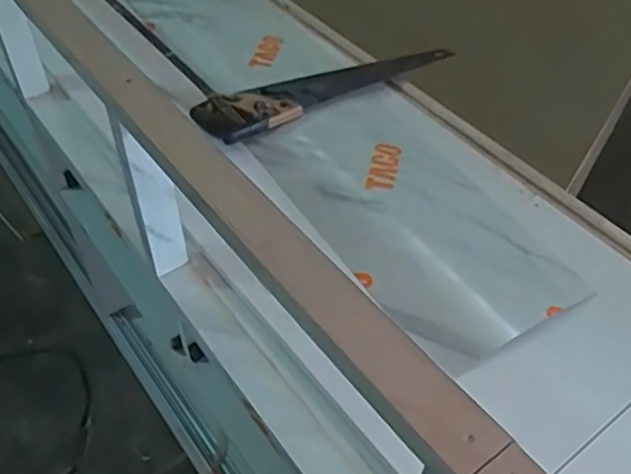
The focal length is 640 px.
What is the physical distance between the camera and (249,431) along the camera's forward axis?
1.385 metres

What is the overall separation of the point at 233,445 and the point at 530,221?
812mm

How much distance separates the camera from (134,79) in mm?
687

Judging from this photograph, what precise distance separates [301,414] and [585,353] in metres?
0.362

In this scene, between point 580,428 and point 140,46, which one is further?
point 140,46

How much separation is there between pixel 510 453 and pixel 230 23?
114.8cm

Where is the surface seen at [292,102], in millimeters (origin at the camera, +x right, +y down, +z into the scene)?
(-40, -234, 1114)

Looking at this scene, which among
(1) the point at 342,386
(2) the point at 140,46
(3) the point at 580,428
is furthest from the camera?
(2) the point at 140,46

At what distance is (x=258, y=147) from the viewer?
1.065 metres

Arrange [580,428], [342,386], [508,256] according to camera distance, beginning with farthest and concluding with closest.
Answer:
[508,256] → [342,386] → [580,428]

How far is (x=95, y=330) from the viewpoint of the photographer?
173.2 cm

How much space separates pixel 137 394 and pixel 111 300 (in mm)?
255

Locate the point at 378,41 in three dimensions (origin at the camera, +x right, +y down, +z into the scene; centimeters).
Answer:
(22.1, -68.2, 224.3)

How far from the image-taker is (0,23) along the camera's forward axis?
1.106 m

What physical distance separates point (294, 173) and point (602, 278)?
48.5cm

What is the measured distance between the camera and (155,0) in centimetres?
150.5

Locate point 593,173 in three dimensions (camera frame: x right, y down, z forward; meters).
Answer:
(0.785, -0.181, 1.802)

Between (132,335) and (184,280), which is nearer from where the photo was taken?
(184,280)

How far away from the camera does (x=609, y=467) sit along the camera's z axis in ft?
2.314

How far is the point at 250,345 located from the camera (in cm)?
82.6

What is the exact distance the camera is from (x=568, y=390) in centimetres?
76.4

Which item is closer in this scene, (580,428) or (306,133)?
(580,428)

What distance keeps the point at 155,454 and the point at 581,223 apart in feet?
3.618
